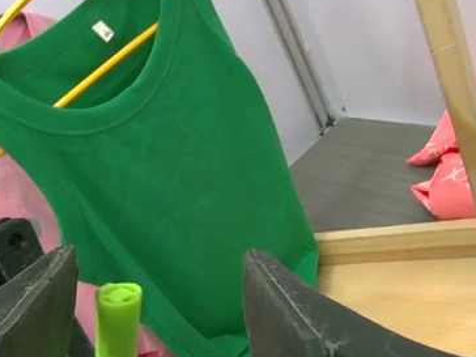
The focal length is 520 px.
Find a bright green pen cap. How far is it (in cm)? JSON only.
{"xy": [118, 298], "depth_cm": 14.0}
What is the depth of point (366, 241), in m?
0.638
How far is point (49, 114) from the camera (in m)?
0.425
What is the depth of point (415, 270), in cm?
61.5
